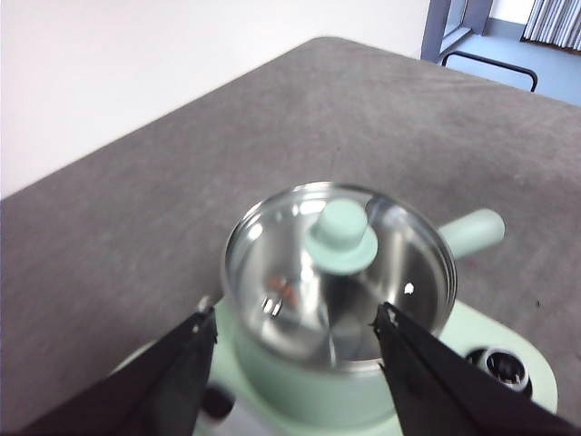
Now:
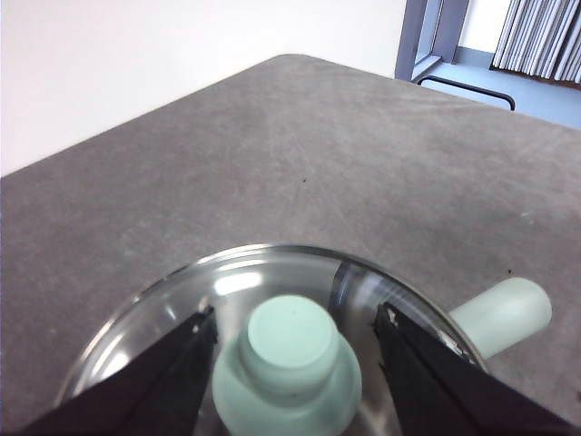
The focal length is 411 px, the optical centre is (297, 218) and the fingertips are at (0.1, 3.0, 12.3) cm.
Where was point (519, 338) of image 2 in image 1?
[480, 246]
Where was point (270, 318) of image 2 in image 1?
[334, 208]
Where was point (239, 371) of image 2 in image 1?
[318, 236]
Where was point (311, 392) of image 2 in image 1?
[352, 243]
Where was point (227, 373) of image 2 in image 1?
[310, 238]
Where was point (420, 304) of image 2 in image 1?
[415, 218]
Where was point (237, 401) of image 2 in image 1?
[318, 248]
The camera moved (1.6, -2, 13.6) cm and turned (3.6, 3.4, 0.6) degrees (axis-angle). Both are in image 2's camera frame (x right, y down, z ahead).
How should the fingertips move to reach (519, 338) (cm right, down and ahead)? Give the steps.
Match in image 1: (480, 246)
Lens distortion: small
With the camera's turn undone = (480, 246) rotated by (-3.6, -3.4, -0.6) degrees = (453, 269)
Disparity in y = 269 − 338 = -69 px
Pixels from centre = 269 − 218 = 51 px
Depth = (focal length × move down − pixels from centre × move ahead) ÷ disparity = (411 × (-2) − 51 × 13.6) ÷ (-69) = (-822 − 693.6) ÷ (-69) = -1515.6 ÷ (-69) = 22.0 cm
Right of the camera = (x − centre x) × depth ÷ focal length = (519 − 297) × 22.0 ÷ 411 = 11.9 cm
Down from the camera = (y − centre y) × depth ÷ focal length = (338 − 218) × 22.0 ÷ 411 = 6.4 cm
Offset = (right, down, depth) − fingertips = (11.9, 6.4, 22.0) − (0.1, 3.0, 12.3) = (11.8, 3.4, 9.7) cm
Is that point where the fingertips would close? no
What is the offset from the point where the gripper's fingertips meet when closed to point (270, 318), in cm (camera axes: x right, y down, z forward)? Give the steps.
Match in image 1: (334, 208)
Lens distortion: small
With the camera's turn undone = (334, 208) rotated by (-3.6, -3.4, -0.6) degrees = (310, 234)
Disparity in y = 234 − 318 = -84 px
Pixels from centre = 234 − 218 = 16 px
Depth = (focal length × move down − pixels from centre × move ahead) ÷ disparity = (411 × (-2) − 16 × 13.6) ÷ (-84) = (-822 − 217.6) ÷ (-84) = -1039.6 ÷ (-84) = 12.4 cm
Right of the camera = (x − centre x) × depth ÷ focal length = (270 − 297) × 12.4 ÷ 411 = -0.8 cm
Down from the camera = (y − centre y) × depth ÷ focal length = (318 − 218) × 12.4 ÷ 411 = 3.0 cm
Offset = (right, down, depth) − fingertips = (-0.8, 3.0, 12.4) − (0.1, 3.0, 12.3) = (-0.9, 0.0, 0.1) cm
Is that point where the fingertips would close? yes
